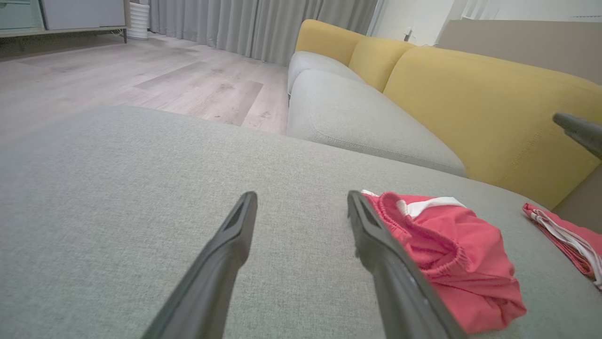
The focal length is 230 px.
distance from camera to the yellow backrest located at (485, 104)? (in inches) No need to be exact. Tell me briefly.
I'd estimate 30 in.
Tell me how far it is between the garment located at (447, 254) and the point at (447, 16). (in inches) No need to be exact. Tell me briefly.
Just about 79 in.
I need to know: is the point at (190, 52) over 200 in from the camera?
No
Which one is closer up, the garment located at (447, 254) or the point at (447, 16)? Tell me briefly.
The garment located at (447, 254) sits closer.
